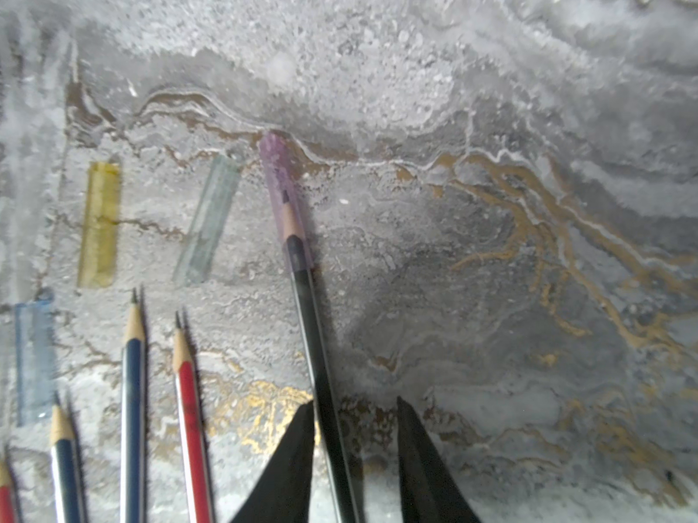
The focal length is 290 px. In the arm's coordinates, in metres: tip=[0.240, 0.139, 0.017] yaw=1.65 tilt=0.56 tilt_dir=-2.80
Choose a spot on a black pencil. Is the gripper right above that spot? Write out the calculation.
Black pencil: at (316, 327)
Spot straight below the gripper: (364, 411)
Offset right in the image ≈ -0.018 m
Offset up in the image ≈ 0.028 m
Image right, in the arm's axes = (cos(yaw), sin(yaw)) = (cos(1.65), sin(1.65)) = (-0.079, 0.997)
Image up, in the arm's axes = (-sin(yaw), cos(yaw)) = (-0.997, -0.079)
Move = offset right * image right + offset up * image up = -0.018 * (-0.079, 0.997) + 0.028 * (-0.997, -0.079) = (-0.026, -0.020) m
Target = tip + move = (0.240, 0.139) + (-0.026, -0.020) = (0.214, 0.119) m
Distance to move = sqrt((-0.026)^2 + (-0.020)^2) = 0.033 m
Lined up (within 0.02 m)? 0.033 >= 0.02, so no
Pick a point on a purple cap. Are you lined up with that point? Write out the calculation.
Purple cap: at (282, 190)
Spot straight below the gripper: (364, 411)
Offset right in the image ≈ -0.031 m
Offset up in the image ≈ 0.074 m
Image right, in the arm's axes = (cos(yaw), sin(yaw)) = (cos(1.65), sin(1.65)) = (-0.079, 0.997)
Image up, in the arm's axes = (-sin(yaw), cos(yaw)) = (-0.997, -0.079)
Move = offset right * image right + offset up * image up = -0.031 * (-0.079, 0.997) + 0.074 * (-0.997, -0.079) = (-0.071, -0.037) m
Target = tip + move = (0.240, 0.139) + (-0.071, -0.037) = (0.169, 0.102) m
Distance to move = sqrt((-0.071)^2 + (-0.037)^2) = 0.080 m
Lined up (within 0.02 m)? 0.080 >= 0.02, so no
